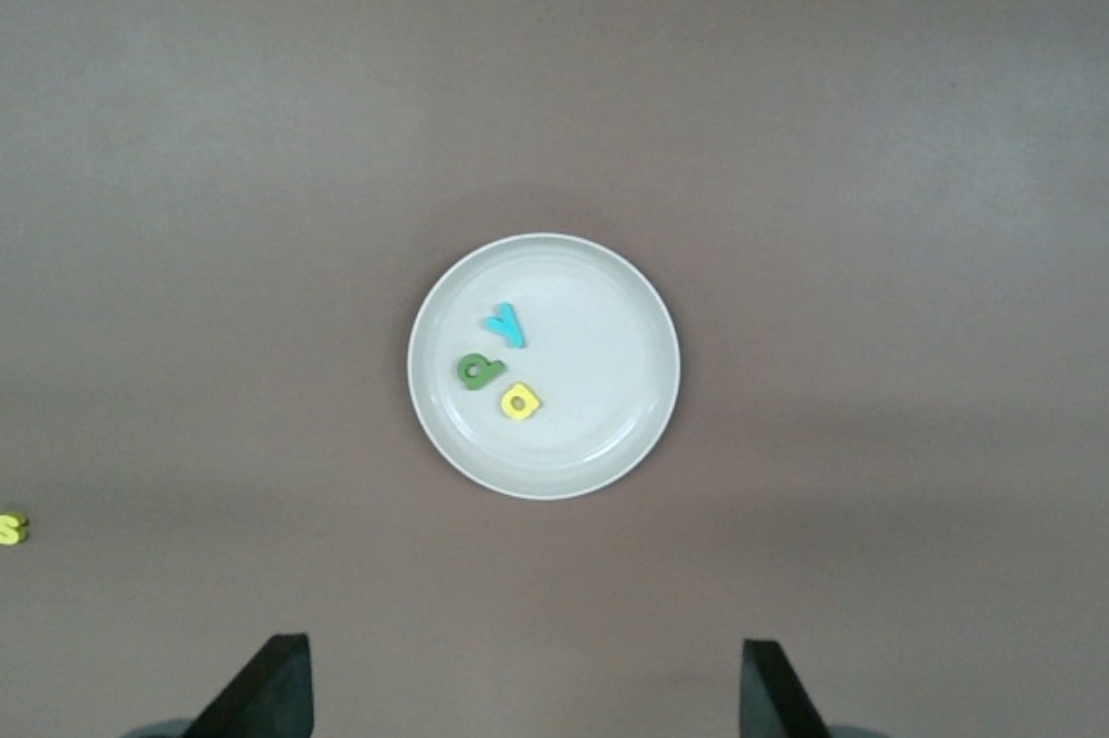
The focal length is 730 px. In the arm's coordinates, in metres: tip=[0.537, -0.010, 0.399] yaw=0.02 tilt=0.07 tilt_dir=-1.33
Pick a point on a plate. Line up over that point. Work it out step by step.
Plate: at (545, 357)
Where the gripper would land: (553, 372)
Offset right in the picture ≈ -0.006 m
Offset up in the picture ≈ 0.012 m
Picture right, in the arm's axes = (cos(yaw), sin(yaw)) = (cos(0.02), sin(0.02)) = (1.000, 0.020)
Picture up, in the arm's axes = (-sin(yaw), cos(yaw)) = (-0.020, 1.000)
Move = offset right · picture right + offset up · picture up = -0.006 · (1.000, 0.020) + 0.012 · (-0.020, 1.000) = (-0.006, 0.012) m
New position = tip + move = (0.537, -0.010) + (-0.006, 0.012) = (0.531, 0.002) m
Length of the move = √((-0.006)² + 0.012²) = 0.013 m
Lined up before moving (within 0.02 m)? 0.013 < 0.02, so yes
